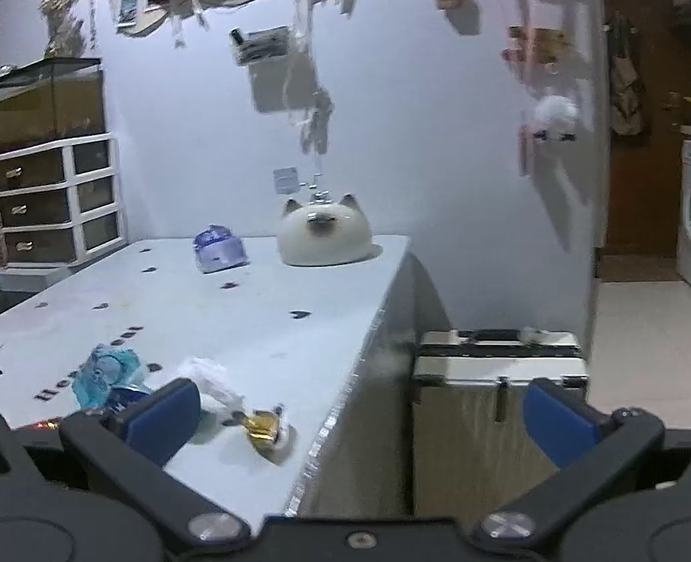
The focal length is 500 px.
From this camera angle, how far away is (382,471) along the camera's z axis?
27.88 inches

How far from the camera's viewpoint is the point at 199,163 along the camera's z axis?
3.713 feet

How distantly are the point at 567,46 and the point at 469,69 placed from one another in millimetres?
208

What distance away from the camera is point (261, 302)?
0.77 meters

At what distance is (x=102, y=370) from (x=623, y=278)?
2.85 meters

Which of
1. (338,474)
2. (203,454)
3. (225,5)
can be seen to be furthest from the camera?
(225,5)

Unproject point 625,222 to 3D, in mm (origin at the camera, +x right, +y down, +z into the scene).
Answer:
(1748, -352, 2777)

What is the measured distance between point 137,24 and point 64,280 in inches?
25.22

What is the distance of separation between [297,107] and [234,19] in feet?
0.85

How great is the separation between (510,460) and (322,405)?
2.011 feet

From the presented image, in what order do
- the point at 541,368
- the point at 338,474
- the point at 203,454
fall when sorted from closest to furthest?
1. the point at 203,454
2. the point at 338,474
3. the point at 541,368

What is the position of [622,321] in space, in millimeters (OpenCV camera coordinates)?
(1332, 206, 2155)

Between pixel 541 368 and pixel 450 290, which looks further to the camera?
pixel 450 290

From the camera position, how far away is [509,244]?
1016 mm

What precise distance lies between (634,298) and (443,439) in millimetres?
1985

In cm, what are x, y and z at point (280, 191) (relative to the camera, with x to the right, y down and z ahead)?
(-14.7, -19.9, 110.9)

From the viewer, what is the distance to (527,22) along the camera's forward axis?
84.9 centimetres

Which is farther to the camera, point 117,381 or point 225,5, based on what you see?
point 225,5

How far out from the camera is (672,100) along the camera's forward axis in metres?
2.46

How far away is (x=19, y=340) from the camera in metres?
0.68

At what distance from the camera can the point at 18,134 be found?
1000 millimetres

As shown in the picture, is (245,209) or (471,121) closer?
(471,121)

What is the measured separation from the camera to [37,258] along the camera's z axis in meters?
1.06
